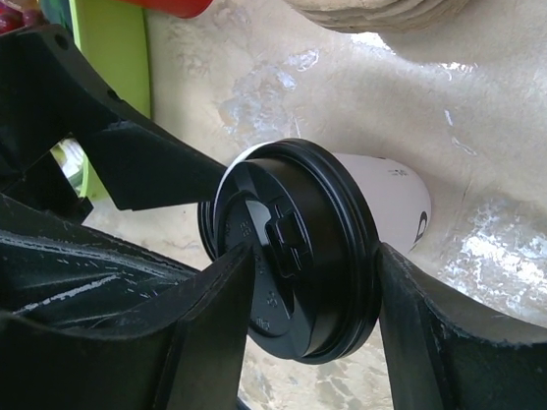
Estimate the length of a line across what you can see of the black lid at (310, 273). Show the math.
Actual size ≈ 8.6 cm
Edge pixels: (250, 156), (351, 351)
Size in pixels = √((351 - 250)² + (351 - 156)²) = 220 px
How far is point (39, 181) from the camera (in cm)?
19.0
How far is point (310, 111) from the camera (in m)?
0.29
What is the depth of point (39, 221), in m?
0.13
